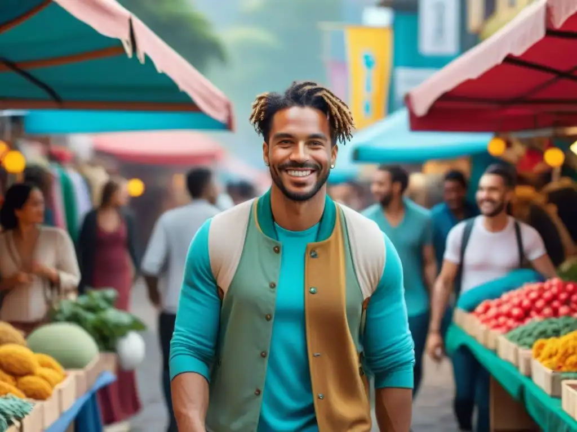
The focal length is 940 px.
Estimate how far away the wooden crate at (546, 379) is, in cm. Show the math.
Edge pixels: (532, 358), (559, 396)
Physical span ≈ 24.0 cm
Apparent span = sqrt((559 - 532)^2 + (396 - 358)^2) = 47 px
Depth = focal length * physical span / apparent span = 940 * 24.0 / 47 = 480.0 cm
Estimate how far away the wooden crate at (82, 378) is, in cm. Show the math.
Edge pixels: (69, 373), (100, 358)
Physical span ≈ 20.0 cm
Apparent span = sqrt((100 - 69)^2 + (373 - 358)^2) = 34 px
Depth = focal length * physical span / apparent span = 940 * 20.0 / 34 = 552.9 cm
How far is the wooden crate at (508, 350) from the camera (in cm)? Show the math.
Edge pixels: (500, 335), (517, 366)
Physical span ≈ 22.1 cm
Apparent span = sqrt((517 - 500)^2 + (366 - 335)^2) = 35 px
Depth = focal length * physical span / apparent span = 940 * 22.1 / 35 = 593.5 cm
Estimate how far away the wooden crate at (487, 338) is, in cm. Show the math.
Edge pixels: (479, 321), (495, 350)
Physical span ≈ 22.7 cm
Apparent span = sqrt((495 - 479)^2 + (350 - 321)^2) = 33 px
Depth = focal length * physical span / apparent span = 940 * 22.7 / 33 = 646.6 cm
